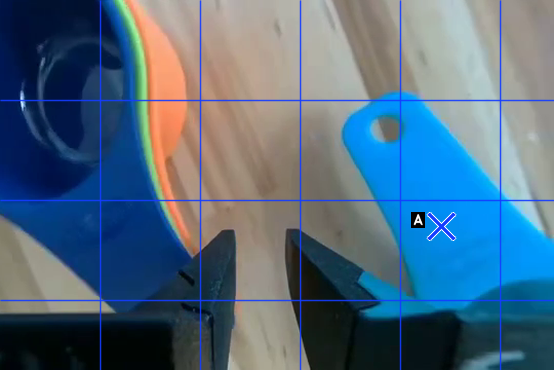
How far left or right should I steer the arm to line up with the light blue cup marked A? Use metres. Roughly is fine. It's 0.06 metres to the right.
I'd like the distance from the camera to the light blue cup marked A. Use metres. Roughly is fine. Estimated at 0.11 metres.
